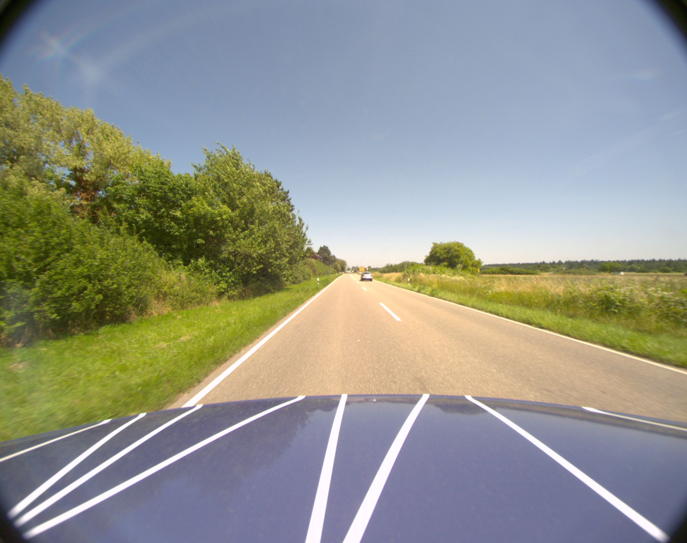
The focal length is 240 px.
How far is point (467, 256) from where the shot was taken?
33.1 metres

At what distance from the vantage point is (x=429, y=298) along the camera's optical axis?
49.8 ft

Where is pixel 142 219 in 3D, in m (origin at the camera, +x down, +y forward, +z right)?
(-2.60, 11.44, -9.61)

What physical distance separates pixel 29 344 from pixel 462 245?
122ft

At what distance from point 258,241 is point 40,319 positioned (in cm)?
983

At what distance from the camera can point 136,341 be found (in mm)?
6497

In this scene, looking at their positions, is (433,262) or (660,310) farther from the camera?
(433,262)

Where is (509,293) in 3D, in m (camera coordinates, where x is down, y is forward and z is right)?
(0.88, 11.06, 7.57)

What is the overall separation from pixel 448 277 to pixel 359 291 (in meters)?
10.5

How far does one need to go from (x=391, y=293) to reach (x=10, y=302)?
16644 mm

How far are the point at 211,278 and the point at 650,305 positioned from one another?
60.7 ft

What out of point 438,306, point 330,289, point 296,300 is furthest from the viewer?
point 330,289

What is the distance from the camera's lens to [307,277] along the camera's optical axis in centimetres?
3825

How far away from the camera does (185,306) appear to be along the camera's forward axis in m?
11.5

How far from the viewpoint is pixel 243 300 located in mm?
15819

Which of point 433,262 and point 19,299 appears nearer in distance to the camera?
point 19,299

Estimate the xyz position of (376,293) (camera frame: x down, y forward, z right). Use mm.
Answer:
(1405, 17497, 2284)

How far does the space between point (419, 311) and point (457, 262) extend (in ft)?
82.8

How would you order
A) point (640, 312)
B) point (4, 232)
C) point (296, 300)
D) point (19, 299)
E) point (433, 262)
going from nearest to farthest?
point (19, 299)
point (4, 232)
point (640, 312)
point (296, 300)
point (433, 262)

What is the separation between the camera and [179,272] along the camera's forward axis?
12.6 metres

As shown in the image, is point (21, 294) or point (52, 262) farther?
point (52, 262)

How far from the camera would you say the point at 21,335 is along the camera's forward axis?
579cm

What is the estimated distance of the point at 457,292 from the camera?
54.0 feet
